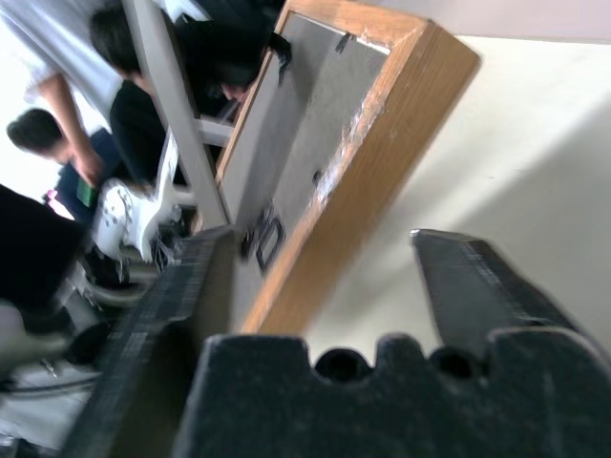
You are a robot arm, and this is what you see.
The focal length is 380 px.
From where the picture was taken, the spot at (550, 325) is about 7.1 centimeters away.
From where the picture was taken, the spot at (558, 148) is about 20.5 centimeters away.
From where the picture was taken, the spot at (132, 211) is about 29.8 centimeters away.
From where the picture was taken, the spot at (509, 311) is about 7.0 centimeters away.
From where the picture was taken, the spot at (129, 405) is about 6.3 centimeters away.
